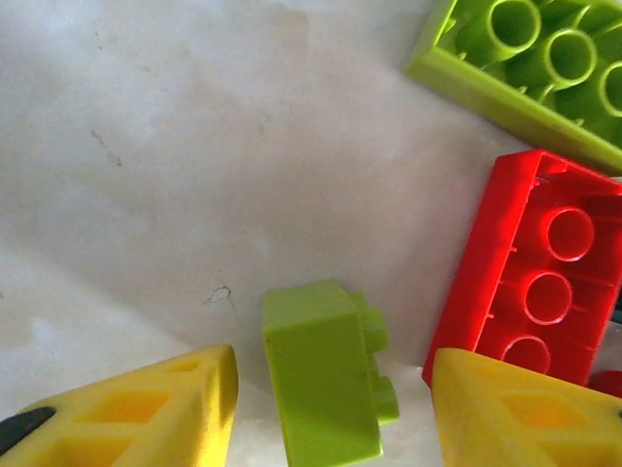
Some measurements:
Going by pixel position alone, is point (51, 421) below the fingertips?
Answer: yes
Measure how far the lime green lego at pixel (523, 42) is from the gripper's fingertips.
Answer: 9 cm
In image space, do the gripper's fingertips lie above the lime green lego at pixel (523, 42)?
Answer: no
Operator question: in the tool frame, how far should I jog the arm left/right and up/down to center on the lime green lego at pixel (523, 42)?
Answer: right 4 cm, up 7 cm
